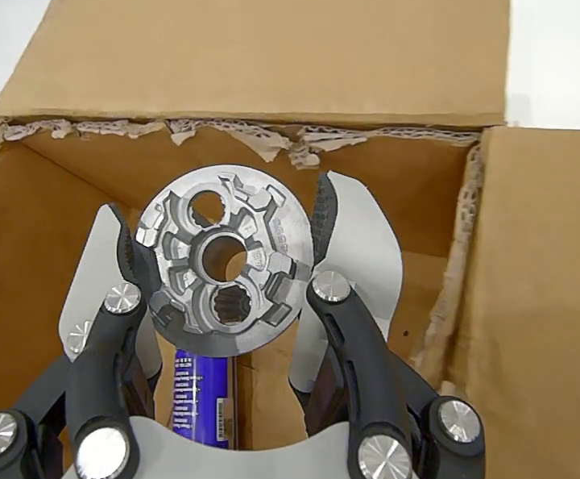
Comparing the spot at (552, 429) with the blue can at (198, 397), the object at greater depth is the blue can at (198, 397).
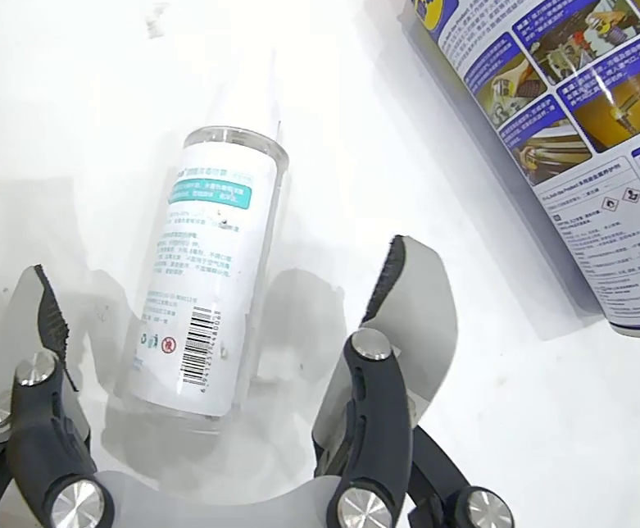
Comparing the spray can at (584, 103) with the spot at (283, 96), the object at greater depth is the spot at (283, 96).
